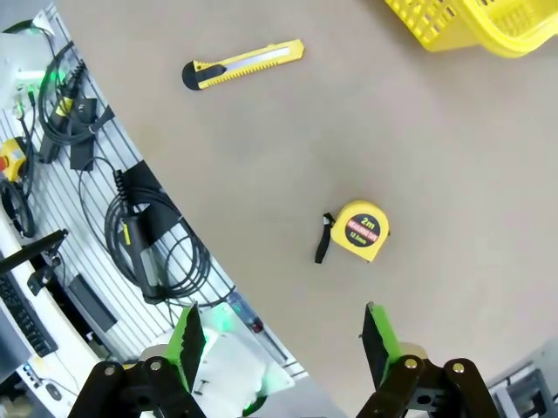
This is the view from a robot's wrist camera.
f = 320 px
Tell which is farther away: the point at 83,195 or the tape measure located at 363,230.
=> the point at 83,195
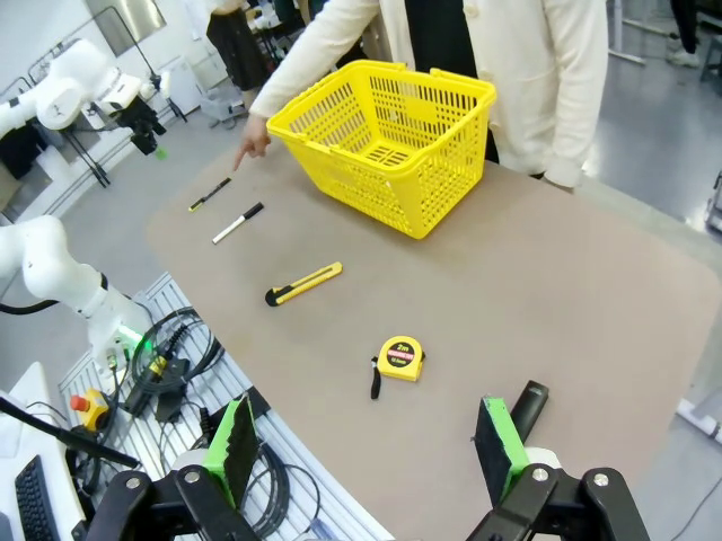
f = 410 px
Tell which is farther away: the stapler located at 528,400 or the point at 177,227.
=> the point at 177,227
